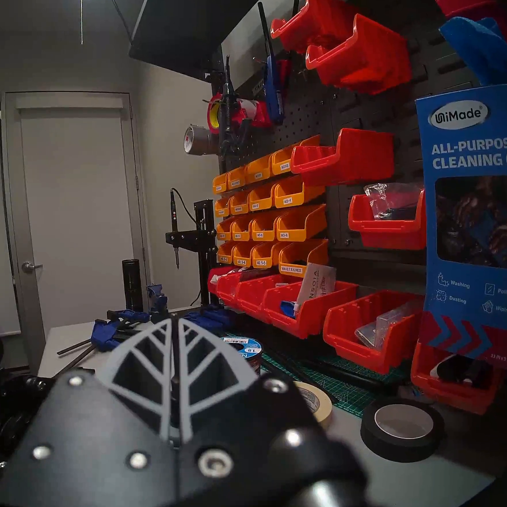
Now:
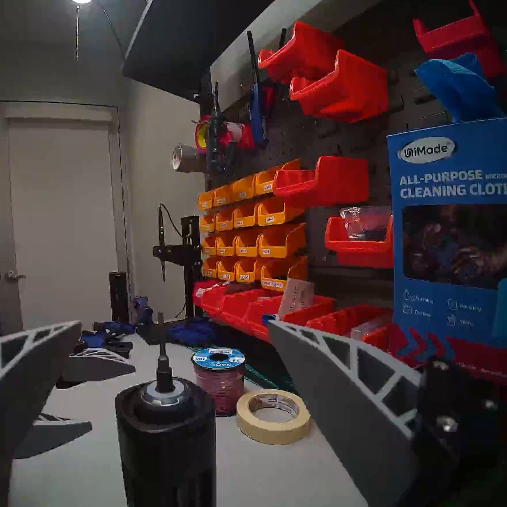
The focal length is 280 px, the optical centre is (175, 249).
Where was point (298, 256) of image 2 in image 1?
[318, 239]
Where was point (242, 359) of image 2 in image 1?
[258, 350]
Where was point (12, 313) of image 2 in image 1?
[31, 302]
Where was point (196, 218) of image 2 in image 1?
[210, 202]
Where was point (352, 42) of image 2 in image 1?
[368, 10]
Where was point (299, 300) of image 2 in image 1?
[319, 286]
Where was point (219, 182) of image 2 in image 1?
[234, 164]
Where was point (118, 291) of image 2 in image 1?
[131, 278]
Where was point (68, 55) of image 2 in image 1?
[76, 42]
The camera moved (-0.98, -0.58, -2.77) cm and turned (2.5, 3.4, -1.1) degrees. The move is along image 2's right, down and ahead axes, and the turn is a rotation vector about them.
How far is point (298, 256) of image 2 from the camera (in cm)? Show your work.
Match in image 1: (318, 239)
Lens distortion: small
Without the rotation = (318, 239) rotated by (-2.5, -3.4, 1.1) degrees = (298, 254)
Parallax in y = 254 − 256 = -2 px, too small to triangulate
Estimated depth ≈ 64.3 cm
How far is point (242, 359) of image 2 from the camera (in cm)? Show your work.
Match in image 1: (258, 350)
Lens distortion: small
Without the rotation = (258, 350) rotated by (-2.5, -3.4, 1.1) degrees = (239, 364)
Parallax in y = 364 − 359 = 5 px, too small to triangulate
Estimated depth ≈ 47.4 cm
